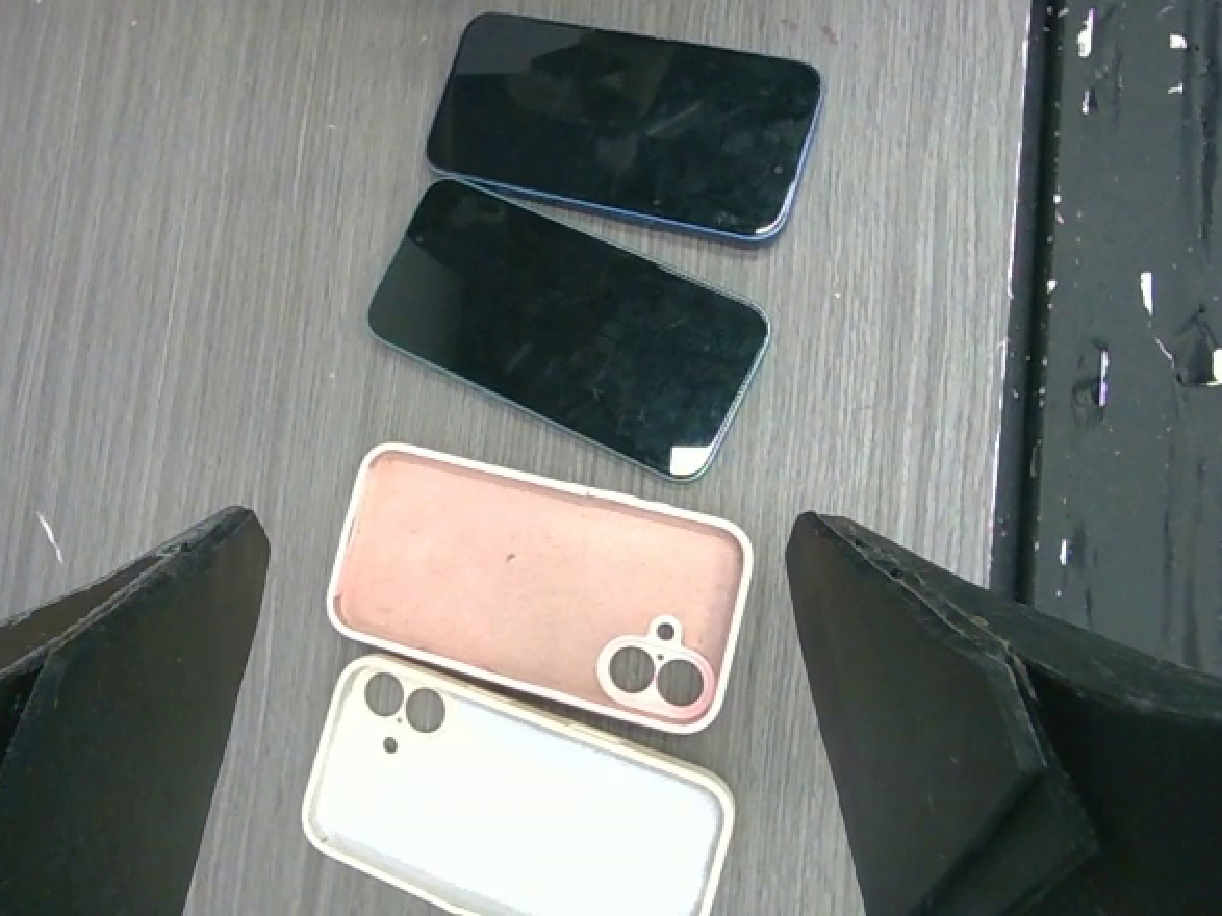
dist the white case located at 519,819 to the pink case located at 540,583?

Somewhere around 8.4 cm.

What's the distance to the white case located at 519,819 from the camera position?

About 32.3 cm.

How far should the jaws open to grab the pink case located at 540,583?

It's about 7.8 cm across.

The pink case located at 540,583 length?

15.5 cm, roughly.

